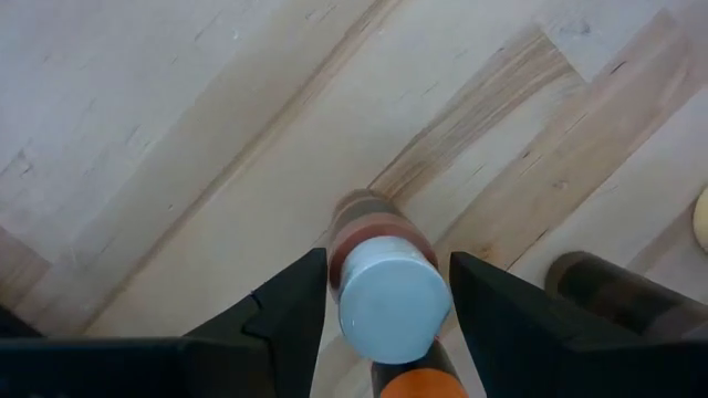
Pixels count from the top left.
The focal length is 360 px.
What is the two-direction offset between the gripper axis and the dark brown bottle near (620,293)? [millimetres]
97 millimetres to the right and 29 millimetres down

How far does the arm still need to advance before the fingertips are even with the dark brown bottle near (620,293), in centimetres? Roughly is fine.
3 centimetres

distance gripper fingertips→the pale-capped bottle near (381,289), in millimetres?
28 millimetres

